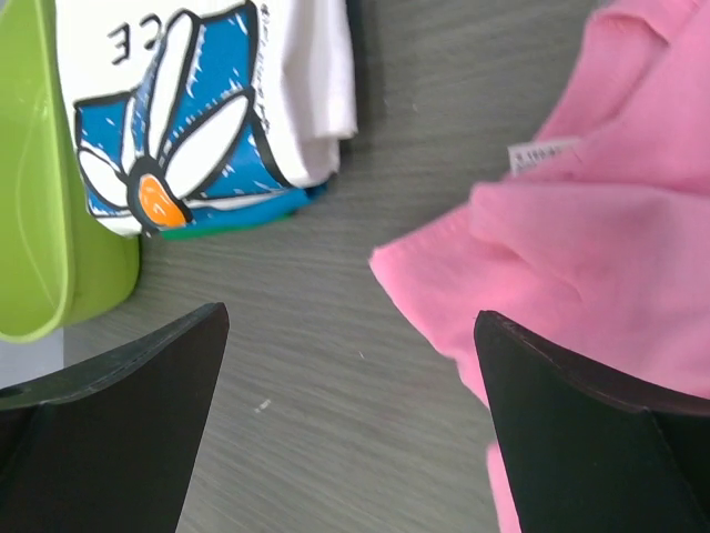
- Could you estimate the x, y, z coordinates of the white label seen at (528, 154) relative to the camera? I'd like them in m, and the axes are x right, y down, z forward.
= 0.078, -0.050, 0.195
